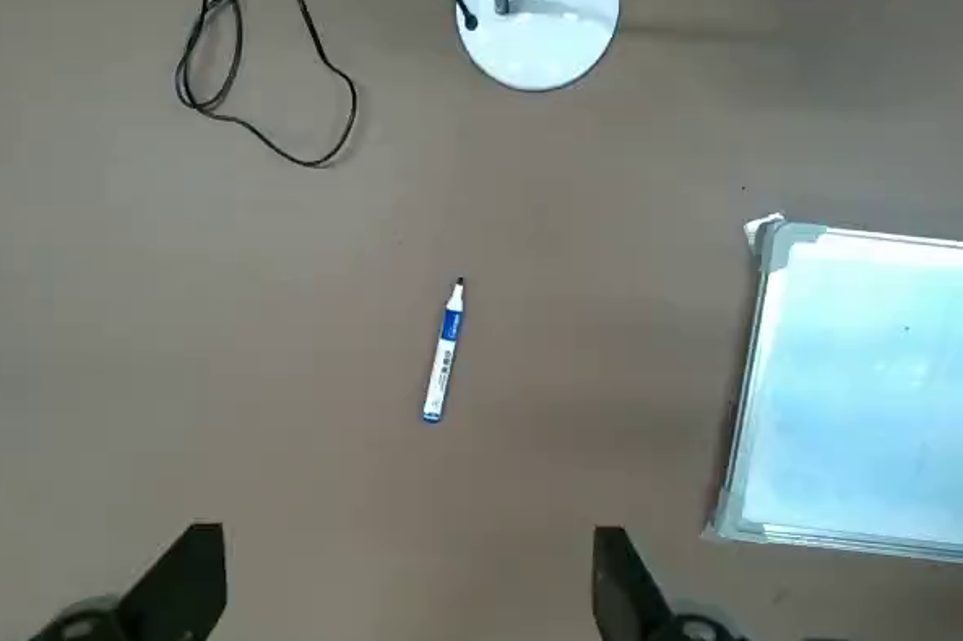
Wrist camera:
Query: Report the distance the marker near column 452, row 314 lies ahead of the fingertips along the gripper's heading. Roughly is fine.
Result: Approximately 42cm.
